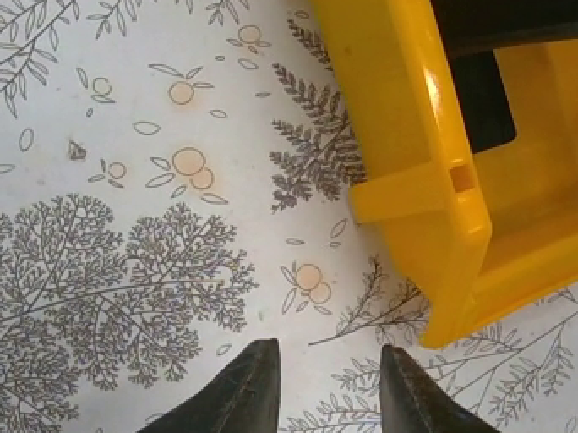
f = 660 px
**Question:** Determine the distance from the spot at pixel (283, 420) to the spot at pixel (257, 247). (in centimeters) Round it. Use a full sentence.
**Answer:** Taking depth into account, the spot at pixel (283, 420) and the spot at pixel (257, 247) are 6 cm apart.

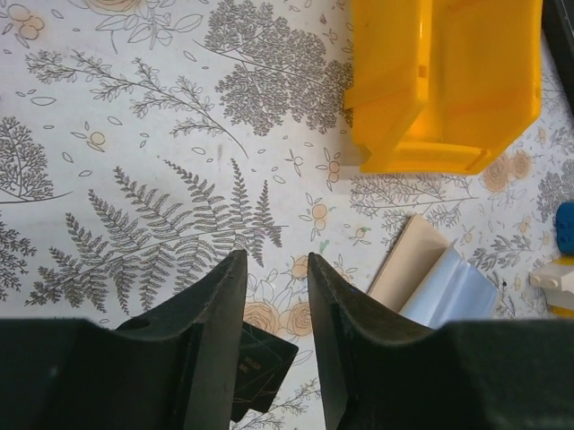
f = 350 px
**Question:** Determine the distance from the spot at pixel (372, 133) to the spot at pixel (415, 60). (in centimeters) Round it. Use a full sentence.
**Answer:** Taking depth into account, the spot at pixel (372, 133) and the spot at pixel (415, 60) are 6 cm apart.

